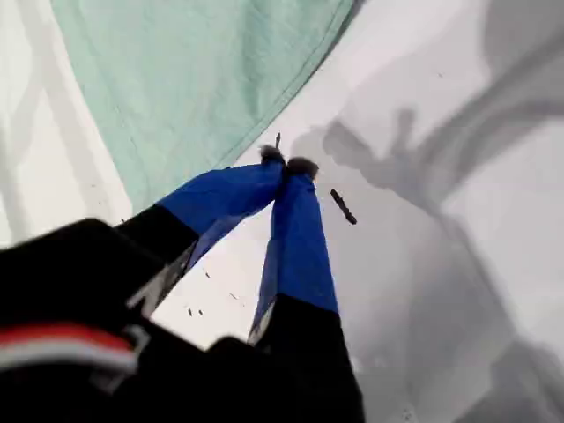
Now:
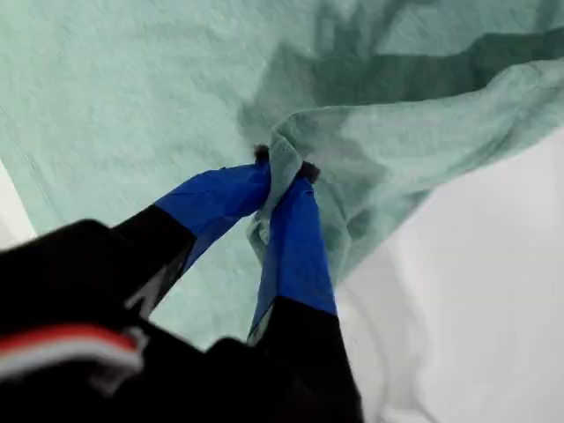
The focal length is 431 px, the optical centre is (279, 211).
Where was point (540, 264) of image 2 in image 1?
out of view
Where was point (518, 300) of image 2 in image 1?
out of view
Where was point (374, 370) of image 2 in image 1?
[469, 244]
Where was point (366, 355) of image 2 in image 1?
[452, 213]
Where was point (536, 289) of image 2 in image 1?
out of view
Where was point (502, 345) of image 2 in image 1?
out of view
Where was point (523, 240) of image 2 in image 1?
out of view
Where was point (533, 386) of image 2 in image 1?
out of view
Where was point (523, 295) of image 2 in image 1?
out of view
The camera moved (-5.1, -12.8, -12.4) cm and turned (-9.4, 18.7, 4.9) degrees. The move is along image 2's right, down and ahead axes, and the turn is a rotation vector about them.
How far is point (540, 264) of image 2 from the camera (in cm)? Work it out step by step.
Match in image 1: out of view, so can't triangulate
Depth by eye ≈ 23.8 cm
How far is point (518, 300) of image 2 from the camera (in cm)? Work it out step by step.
Match in image 1: out of view, so can't triangulate
Depth by eye ≈ 24.8 cm
